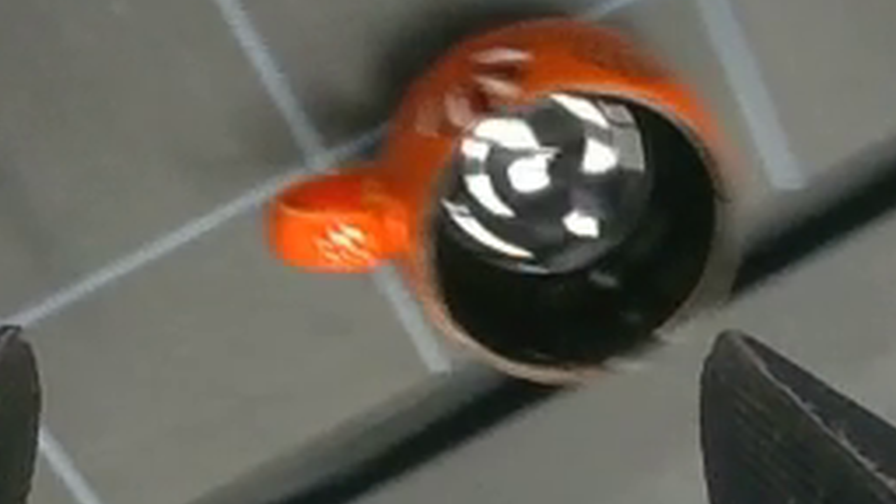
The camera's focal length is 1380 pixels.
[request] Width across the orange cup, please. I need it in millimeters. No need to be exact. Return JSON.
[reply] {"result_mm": 77}
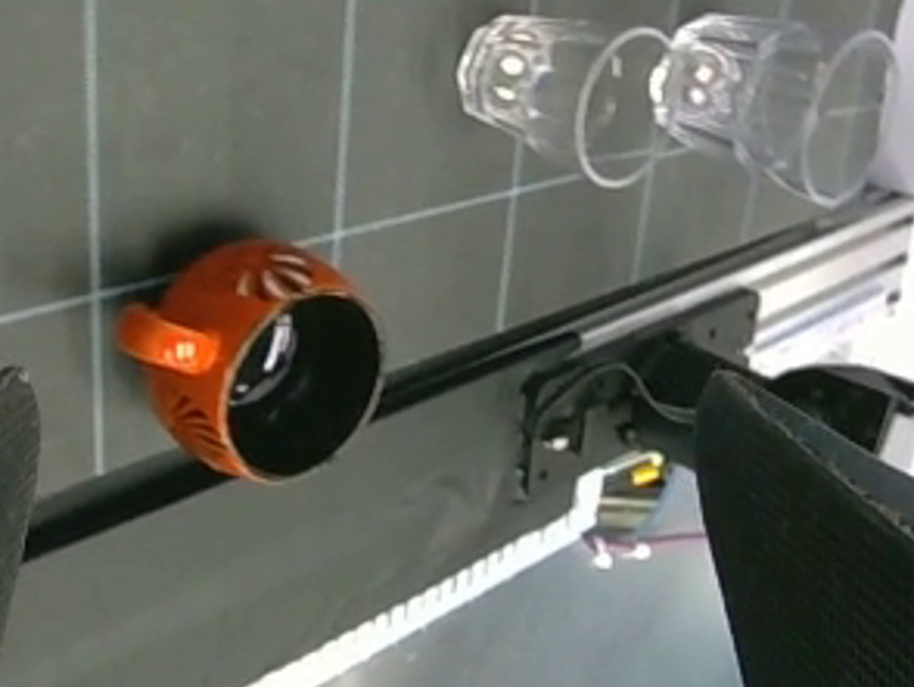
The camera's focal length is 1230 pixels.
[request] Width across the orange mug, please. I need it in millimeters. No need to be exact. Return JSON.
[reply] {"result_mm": 80}
